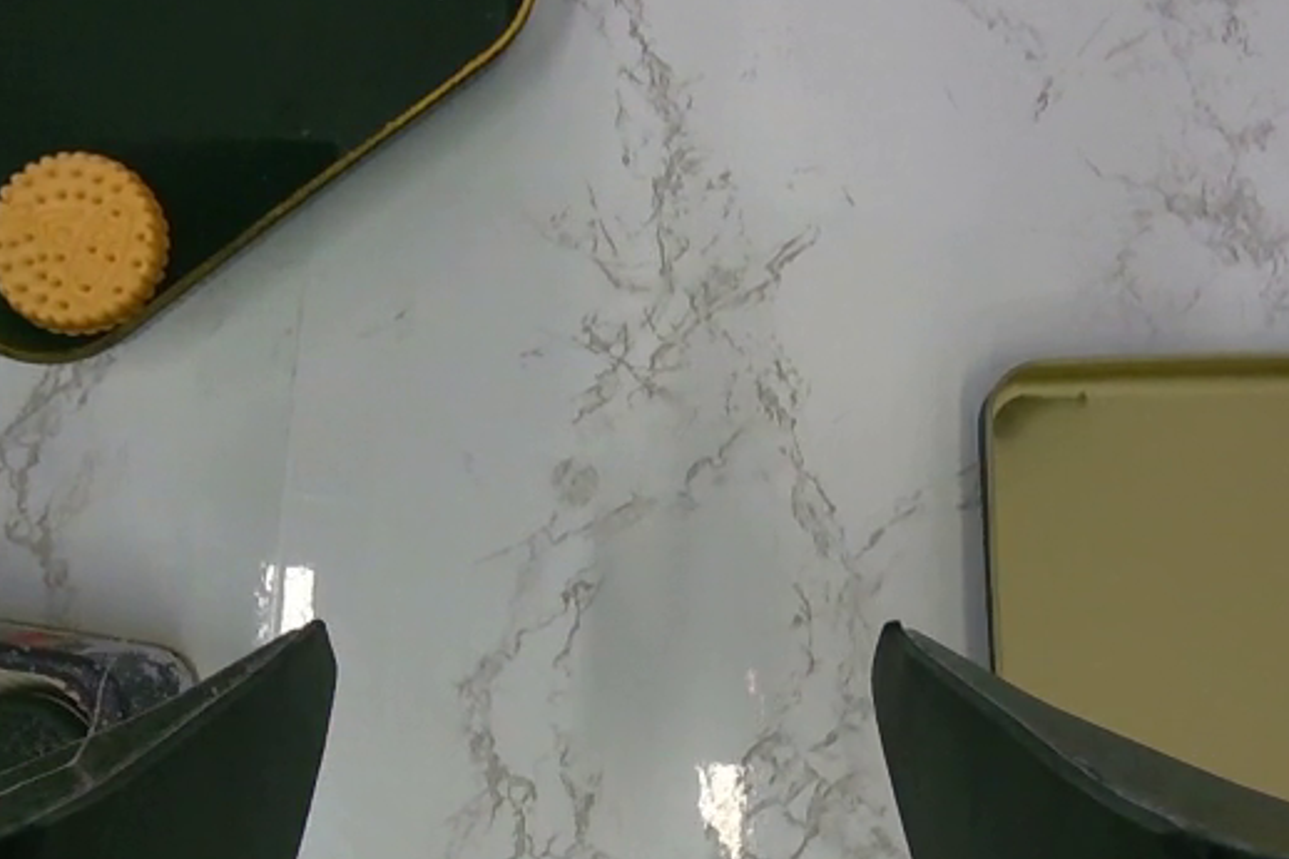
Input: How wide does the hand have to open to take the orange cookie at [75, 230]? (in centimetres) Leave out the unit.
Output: 4.9
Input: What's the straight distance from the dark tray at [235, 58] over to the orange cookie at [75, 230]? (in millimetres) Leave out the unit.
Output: 66
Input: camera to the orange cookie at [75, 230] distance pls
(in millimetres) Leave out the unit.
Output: 257
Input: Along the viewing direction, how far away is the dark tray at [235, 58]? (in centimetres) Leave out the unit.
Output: 27.3
